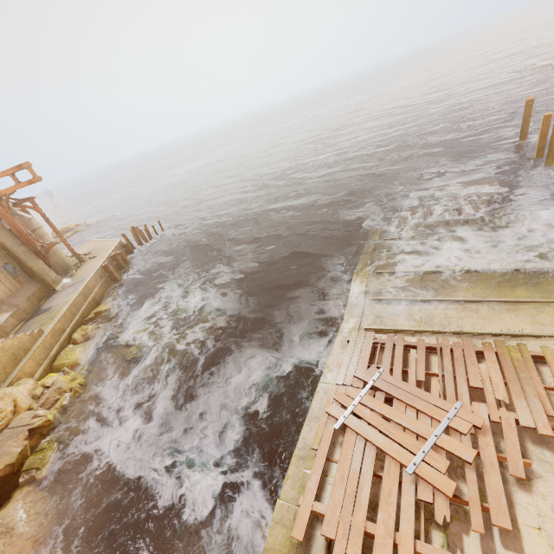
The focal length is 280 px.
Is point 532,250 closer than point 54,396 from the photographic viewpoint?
Yes

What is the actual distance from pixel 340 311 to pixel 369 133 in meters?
35.4

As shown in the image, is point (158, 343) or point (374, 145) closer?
point (158, 343)

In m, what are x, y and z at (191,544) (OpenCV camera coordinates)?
(-1.85, 5.82, 6.02)

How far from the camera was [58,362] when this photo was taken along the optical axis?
39.7 feet

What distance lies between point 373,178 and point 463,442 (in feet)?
70.2

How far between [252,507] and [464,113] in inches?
1559

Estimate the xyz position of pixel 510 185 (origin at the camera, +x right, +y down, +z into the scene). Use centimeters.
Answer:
(1272, -498, 1510)

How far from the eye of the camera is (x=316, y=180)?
27344mm

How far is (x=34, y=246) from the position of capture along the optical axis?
54.2 ft

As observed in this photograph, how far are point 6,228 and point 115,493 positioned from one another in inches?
631

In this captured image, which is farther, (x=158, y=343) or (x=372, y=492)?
(x=158, y=343)

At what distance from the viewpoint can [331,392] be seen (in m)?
6.60

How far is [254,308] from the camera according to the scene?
12.9m

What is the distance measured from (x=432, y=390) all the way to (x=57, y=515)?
9801 millimetres

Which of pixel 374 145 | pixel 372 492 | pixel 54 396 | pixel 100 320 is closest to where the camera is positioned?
pixel 372 492

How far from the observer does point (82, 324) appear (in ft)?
48.3

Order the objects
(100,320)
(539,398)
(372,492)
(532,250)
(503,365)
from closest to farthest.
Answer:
1. (372,492)
2. (539,398)
3. (503,365)
4. (532,250)
5. (100,320)

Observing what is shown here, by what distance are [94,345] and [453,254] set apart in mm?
16693

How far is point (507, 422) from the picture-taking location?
506cm

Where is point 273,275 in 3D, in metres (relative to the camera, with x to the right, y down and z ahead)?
(-0.21, -0.07, 15.16)

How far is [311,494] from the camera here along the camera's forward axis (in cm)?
475

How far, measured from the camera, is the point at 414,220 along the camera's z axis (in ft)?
46.2
